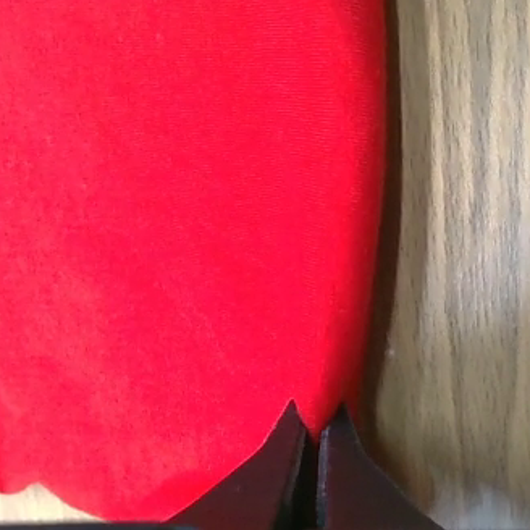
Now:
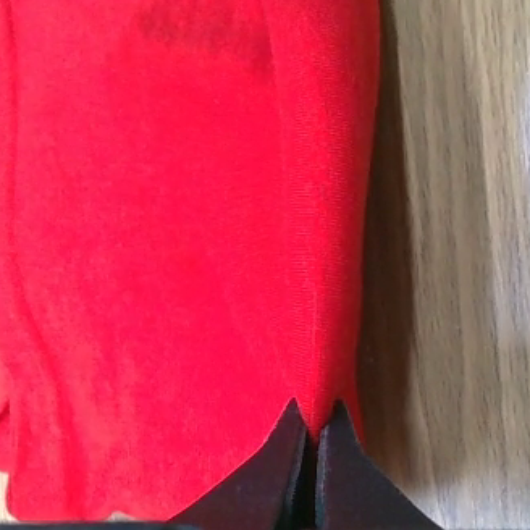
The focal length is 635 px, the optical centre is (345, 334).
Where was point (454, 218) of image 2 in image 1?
[522, 175]
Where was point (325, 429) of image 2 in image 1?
on the gripper
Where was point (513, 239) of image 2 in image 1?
out of view
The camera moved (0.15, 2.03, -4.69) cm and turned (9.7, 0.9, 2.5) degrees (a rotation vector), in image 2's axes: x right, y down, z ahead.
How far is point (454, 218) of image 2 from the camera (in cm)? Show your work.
Match in image 1: (522, 175)
Lens distortion: small
Without the rotation = (522, 175) rotated by (-9.7, -0.9, -2.5) degrees = (502, 279)
Disparity in y = 279 − 218 = 61 px
Pixels from centre = 279 − 334 = -55 px
Depth = (focal length × move down − pixels from centre × move ahead) ÷ disparity = (635 × 2.03 − (-55) × (-4.69)) ÷ 61 = (1289.05 − 257.95) ÷ 61 = 1031.1 ÷ 61 = 16.9 cm
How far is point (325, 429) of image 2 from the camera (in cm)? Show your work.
Match in image 1: it moves with the camera, so can't triangulate
Estimated depth ≈ 12.2 cm
